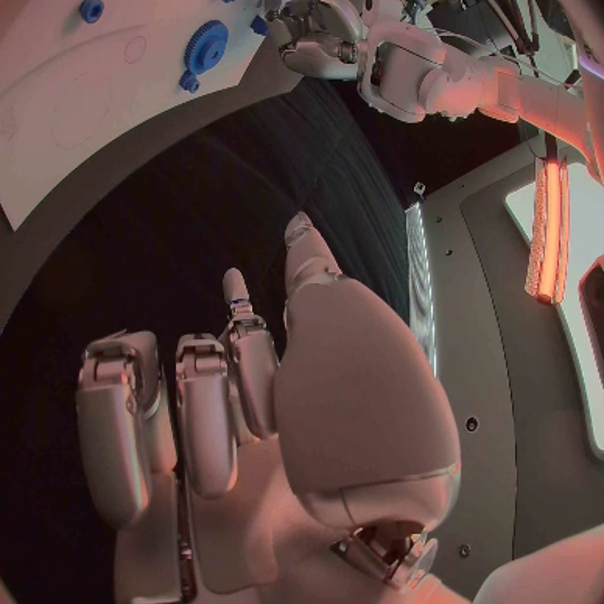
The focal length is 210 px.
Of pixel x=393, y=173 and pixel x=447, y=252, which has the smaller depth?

pixel x=447, y=252

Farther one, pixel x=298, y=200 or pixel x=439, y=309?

pixel x=439, y=309

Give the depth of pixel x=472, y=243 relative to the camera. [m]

1.58 m

